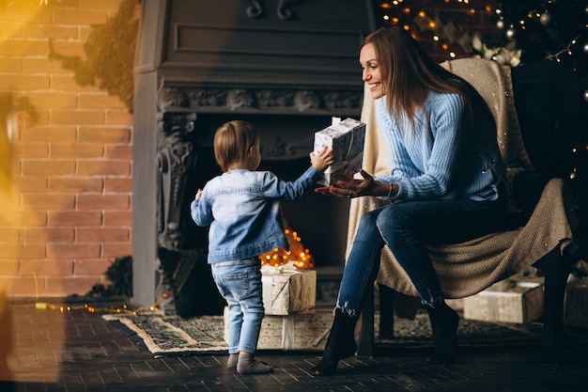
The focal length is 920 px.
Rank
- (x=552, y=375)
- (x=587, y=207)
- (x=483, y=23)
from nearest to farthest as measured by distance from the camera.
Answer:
(x=552, y=375) → (x=587, y=207) → (x=483, y=23)

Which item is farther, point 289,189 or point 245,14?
point 245,14

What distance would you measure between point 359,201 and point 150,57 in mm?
1634

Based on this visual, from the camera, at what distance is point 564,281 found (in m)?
3.19

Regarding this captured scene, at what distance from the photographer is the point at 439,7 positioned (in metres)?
5.14

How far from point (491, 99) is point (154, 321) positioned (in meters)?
1.78

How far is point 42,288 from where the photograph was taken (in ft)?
16.0

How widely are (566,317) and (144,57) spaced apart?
238 centimetres

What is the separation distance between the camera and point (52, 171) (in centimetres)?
484

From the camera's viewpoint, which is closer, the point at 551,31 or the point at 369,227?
the point at 369,227

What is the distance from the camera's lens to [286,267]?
368cm

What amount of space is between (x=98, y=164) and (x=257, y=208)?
80.7 inches

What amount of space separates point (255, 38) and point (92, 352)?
74.0 inches

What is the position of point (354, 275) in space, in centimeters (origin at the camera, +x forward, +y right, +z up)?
(301, 20, -26)

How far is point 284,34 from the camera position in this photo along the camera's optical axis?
4.56m

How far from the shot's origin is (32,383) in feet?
9.02

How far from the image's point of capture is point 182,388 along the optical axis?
2.71 meters

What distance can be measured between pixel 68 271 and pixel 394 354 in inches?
87.6

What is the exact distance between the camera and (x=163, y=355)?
3.27 meters

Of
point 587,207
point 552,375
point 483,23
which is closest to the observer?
point 552,375

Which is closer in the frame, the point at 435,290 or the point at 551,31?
the point at 435,290

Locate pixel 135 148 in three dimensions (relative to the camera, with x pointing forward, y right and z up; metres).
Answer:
(4.84, -0.84, 0.25)

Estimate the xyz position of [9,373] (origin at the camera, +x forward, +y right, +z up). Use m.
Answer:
(2.50, -0.77, -0.48)
